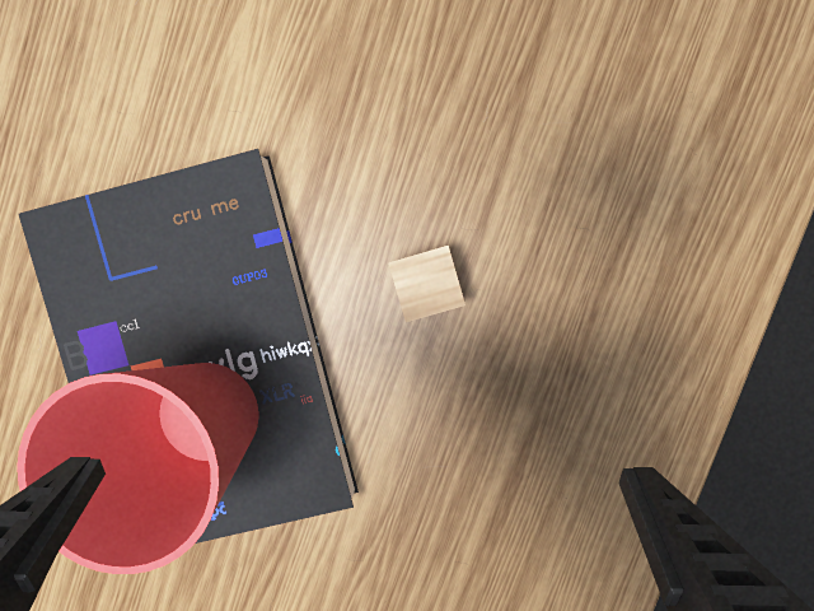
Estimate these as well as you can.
How far must I translate sideways so my jaws align with the cup? Reply in plain English.

Close to 12.3 cm left.

How far must I translate sideways so my jaws align with the book? Reply in plain English.

Close to 10.1 cm left.

How far must I translate sideways so my jaws align with the cube? Reply in plain English.

Close to 1.6 cm right.

